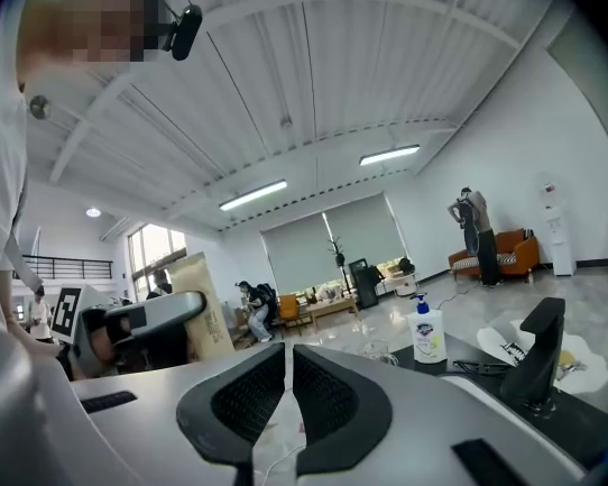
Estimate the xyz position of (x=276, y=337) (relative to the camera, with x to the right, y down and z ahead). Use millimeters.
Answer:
(-547, 1933, 3129)

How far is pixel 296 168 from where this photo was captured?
295.2 cm

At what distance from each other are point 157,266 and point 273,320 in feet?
15.80

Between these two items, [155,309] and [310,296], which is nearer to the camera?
[155,309]

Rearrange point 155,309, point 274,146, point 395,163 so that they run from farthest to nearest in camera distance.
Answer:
point 395,163
point 274,146
point 155,309

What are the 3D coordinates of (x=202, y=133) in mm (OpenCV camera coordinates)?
(-1105, -1271, 1569)

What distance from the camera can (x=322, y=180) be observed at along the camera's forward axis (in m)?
3.66

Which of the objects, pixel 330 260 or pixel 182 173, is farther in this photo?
pixel 330 260

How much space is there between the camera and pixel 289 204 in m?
4.41

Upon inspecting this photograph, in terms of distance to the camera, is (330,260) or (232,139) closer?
(232,139)

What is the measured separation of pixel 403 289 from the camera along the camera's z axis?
3.36m

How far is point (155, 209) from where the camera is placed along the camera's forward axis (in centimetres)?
228.5

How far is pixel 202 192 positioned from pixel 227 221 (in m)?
1.71

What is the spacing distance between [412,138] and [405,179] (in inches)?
64.98

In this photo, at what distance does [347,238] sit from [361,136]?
96.96 inches

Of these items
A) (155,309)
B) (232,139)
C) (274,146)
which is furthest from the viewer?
(274,146)

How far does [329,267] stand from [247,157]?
303.8cm

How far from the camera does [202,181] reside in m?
2.32

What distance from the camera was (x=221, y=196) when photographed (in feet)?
9.63

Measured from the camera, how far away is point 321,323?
331.1 centimetres

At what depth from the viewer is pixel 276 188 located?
2.64m

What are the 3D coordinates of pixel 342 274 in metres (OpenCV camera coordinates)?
(0.968, 0.771, 4.135)

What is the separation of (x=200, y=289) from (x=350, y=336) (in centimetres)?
264.2
